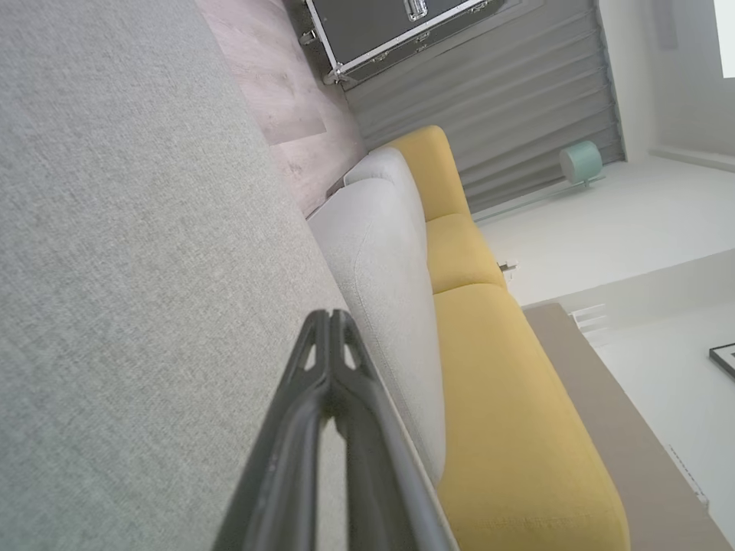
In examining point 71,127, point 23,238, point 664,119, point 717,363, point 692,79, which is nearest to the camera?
point 23,238

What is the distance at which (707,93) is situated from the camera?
264.7 centimetres

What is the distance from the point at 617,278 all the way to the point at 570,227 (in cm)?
80.8

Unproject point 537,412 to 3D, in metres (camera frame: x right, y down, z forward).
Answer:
(0.430, 0.348, 0.977)

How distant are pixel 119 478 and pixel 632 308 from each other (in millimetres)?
2282

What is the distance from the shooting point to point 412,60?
3.258m

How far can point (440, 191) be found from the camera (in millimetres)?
2791

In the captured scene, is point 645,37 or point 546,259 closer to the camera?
point 546,259

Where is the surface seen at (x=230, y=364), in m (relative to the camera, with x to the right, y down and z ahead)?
(-0.071, 0.046, 0.187)

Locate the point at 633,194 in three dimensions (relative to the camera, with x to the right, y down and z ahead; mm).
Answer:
(1814, -552, 2736)

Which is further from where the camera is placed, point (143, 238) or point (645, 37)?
point (645, 37)

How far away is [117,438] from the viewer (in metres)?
0.120

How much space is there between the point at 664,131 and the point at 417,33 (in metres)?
2.343

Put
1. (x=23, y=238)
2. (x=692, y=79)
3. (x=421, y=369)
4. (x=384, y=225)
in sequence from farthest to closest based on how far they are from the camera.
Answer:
(x=692, y=79) > (x=384, y=225) > (x=421, y=369) > (x=23, y=238)

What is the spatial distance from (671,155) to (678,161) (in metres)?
0.140

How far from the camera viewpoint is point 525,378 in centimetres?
110.5

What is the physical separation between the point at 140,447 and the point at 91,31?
200mm

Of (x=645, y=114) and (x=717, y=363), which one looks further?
(x=645, y=114)

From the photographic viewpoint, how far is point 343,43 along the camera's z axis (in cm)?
226.2

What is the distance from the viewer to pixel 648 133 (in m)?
3.314

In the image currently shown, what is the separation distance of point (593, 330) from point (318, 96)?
2012mm

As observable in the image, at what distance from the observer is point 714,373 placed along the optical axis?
1558 mm

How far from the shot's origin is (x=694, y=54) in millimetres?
2632
